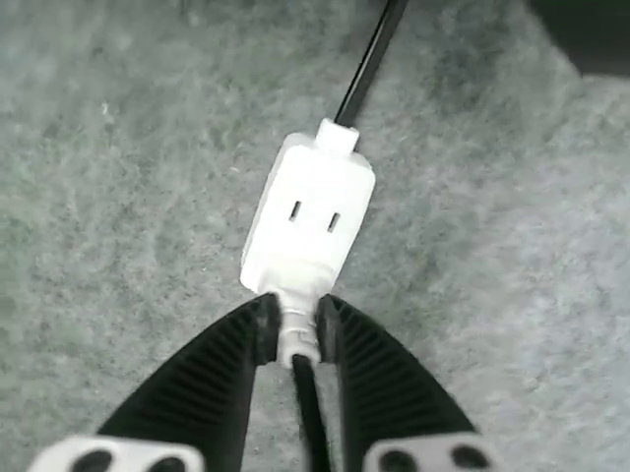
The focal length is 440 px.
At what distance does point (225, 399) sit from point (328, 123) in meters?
0.08

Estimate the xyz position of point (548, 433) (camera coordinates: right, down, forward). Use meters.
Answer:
(0.107, 0.093, 0.211)

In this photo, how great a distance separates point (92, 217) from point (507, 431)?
199 mm

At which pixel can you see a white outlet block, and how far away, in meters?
[310, 216], 0.130 meters

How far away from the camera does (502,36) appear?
0.13 meters

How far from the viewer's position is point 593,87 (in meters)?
0.14

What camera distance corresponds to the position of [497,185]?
14.9cm

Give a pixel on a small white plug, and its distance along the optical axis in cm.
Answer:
(295, 339), 11.8 cm

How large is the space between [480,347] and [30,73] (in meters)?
0.18

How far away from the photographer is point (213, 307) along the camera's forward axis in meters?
0.17

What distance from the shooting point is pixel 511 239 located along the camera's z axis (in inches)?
6.26

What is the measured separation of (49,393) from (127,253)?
3.01 inches

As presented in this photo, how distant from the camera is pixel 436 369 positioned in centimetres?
18.6

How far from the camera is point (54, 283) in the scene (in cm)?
15.7

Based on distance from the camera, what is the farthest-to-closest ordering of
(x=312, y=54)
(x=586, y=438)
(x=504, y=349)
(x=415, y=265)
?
(x=586, y=438), (x=504, y=349), (x=415, y=265), (x=312, y=54)

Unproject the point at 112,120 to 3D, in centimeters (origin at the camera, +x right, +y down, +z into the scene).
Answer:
(-6.3, -3.5, 13.3)

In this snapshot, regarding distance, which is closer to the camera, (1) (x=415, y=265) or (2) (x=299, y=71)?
(2) (x=299, y=71)

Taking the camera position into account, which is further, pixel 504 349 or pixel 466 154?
pixel 504 349

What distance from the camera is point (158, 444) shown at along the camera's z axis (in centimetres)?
7.3

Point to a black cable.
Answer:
(369, 49)
